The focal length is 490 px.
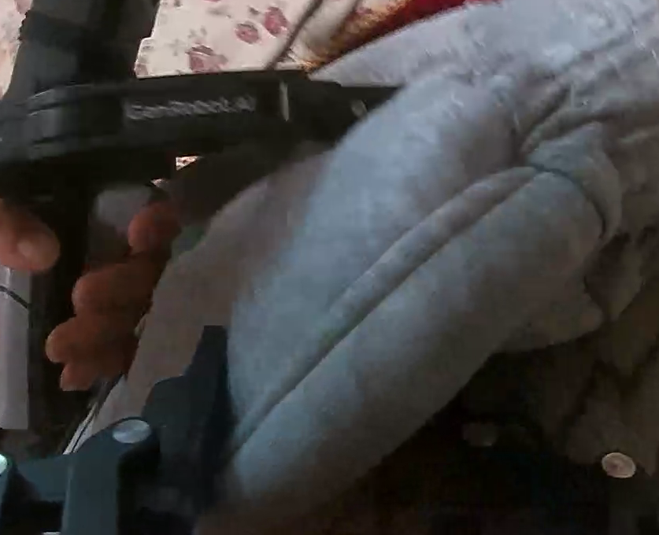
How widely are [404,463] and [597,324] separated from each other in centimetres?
6.4

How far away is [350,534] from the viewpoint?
125 millimetres

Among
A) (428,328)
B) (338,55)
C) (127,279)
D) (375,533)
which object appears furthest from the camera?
(338,55)

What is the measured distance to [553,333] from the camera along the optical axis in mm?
110

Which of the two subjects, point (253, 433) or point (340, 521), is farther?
point (340, 521)

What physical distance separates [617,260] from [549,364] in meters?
0.033

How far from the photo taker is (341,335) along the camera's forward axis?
8.9cm

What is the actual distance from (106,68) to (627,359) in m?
0.179

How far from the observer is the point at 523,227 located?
85 millimetres

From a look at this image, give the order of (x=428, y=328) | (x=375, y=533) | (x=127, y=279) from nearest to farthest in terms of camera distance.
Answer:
(x=428, y=328), (x=375, y=533), (x=127, y=279)

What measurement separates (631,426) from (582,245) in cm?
4.9

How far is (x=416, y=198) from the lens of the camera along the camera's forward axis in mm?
91

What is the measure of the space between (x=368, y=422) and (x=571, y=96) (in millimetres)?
82

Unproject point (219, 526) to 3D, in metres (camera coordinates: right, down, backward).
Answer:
(-0.023, 0.058, -0.094)

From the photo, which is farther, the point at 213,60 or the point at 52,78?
the point at 213,60

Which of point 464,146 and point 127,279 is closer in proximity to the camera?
point 464,146

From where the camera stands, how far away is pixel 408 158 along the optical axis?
0.311 ft

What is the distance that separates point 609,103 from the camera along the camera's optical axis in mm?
90

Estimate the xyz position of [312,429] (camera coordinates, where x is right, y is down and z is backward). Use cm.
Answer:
(-0.3, 3.1, -8.8)

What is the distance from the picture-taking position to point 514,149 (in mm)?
95

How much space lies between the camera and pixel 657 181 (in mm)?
94

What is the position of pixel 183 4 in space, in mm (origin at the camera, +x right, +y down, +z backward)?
(-112, -202, -321)

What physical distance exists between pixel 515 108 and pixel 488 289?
1.67 inches
